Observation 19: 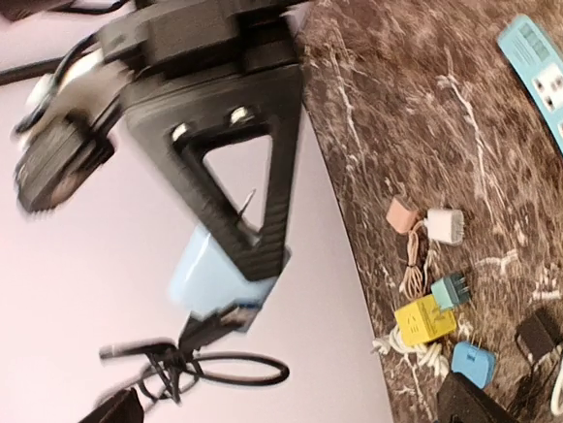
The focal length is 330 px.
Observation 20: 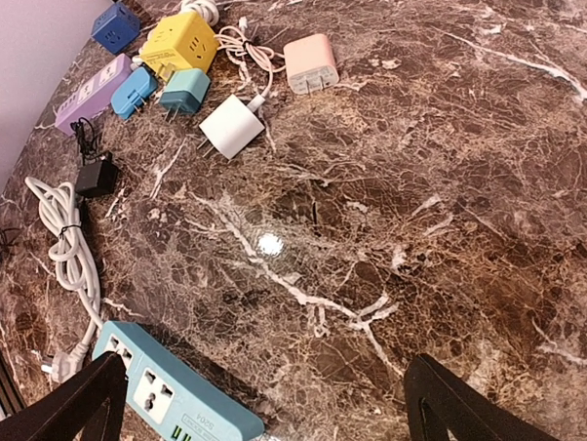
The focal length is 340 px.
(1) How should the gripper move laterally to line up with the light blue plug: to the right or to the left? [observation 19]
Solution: right
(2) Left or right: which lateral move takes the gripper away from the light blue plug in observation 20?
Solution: right
